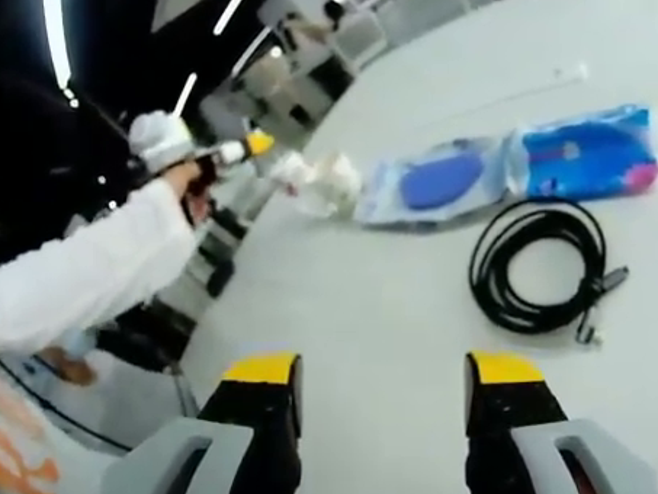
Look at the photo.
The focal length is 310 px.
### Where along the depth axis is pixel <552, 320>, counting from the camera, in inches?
6 inches.

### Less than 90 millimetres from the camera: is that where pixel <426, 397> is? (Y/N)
N.

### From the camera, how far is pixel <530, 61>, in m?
0.33 metres.

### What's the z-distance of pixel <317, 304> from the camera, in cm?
38 centimetres.

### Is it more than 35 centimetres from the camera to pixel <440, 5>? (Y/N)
Y.

